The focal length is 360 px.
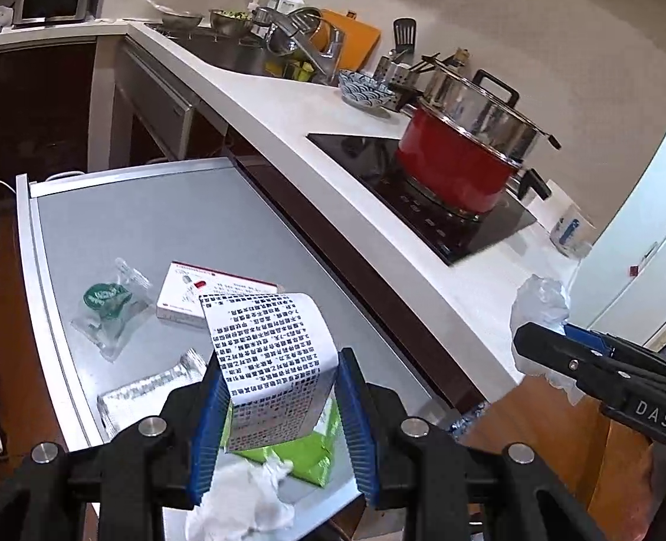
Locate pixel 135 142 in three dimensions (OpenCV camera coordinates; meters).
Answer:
(-0.804, -0.543, 1.279)

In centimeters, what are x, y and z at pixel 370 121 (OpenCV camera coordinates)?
(9.0, -32.4, 74.6)

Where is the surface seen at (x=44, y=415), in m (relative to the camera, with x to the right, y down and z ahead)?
(-0.787, 0.413, 0.709)

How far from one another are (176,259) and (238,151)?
261 millimetres

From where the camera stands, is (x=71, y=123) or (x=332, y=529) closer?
(x=332, y=529)

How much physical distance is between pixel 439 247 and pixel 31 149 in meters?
1.466

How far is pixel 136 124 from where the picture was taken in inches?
47.70

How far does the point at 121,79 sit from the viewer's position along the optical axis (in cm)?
95.9

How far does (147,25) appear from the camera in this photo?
0.873 m

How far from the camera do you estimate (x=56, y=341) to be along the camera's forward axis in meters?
0.272

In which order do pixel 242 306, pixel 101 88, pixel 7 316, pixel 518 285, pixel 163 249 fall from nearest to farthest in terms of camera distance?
pixel 242 306 → pixel 163 249 → pixel 518 285 → pixel 7 316 → pixel 101 88

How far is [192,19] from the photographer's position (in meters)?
0.919

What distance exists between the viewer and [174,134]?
0.732 m

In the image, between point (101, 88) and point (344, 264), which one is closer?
point (344, 264)

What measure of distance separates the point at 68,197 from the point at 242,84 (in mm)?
403

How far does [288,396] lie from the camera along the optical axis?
106 mm

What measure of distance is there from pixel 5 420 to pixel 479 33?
168.3 centimetres

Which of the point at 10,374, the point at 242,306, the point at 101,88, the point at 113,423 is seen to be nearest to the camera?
the point at 242,306

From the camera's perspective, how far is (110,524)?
4.1 cm

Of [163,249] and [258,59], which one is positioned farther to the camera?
[258,59]

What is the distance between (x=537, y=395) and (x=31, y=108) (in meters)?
2.643

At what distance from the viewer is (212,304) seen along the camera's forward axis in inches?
4.28

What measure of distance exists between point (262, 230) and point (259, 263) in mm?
69
